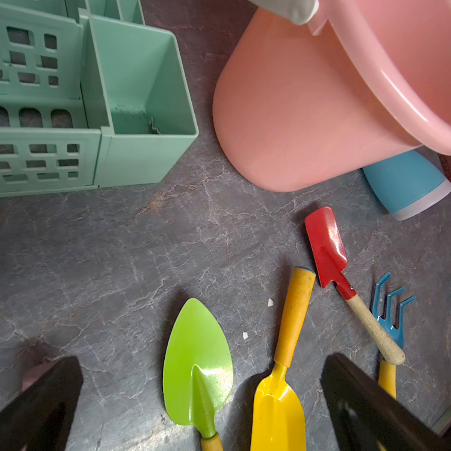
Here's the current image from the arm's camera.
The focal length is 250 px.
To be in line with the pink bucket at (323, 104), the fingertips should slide 88 millimeters right.
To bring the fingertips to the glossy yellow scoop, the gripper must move 80 millimeters right, 198 millimeters down and 88 millimeters forward.
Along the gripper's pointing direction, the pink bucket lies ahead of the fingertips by 137 millimeters.
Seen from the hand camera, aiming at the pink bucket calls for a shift up.
